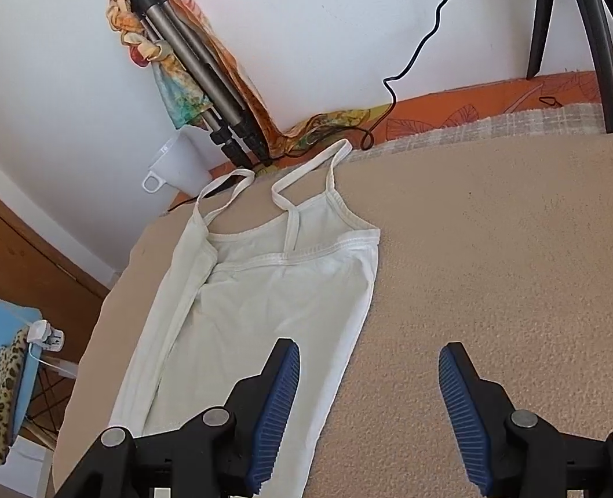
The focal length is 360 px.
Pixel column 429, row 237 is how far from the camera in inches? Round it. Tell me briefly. The depth at pixel column 429, row 237 is 9 inches.
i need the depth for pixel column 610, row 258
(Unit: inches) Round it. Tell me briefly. Pixel column 610, row 258 sits 6 inches from the camera.
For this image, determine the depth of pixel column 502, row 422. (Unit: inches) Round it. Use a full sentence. The distance from the camera to pixel column 502, row 422 is 3 inches.
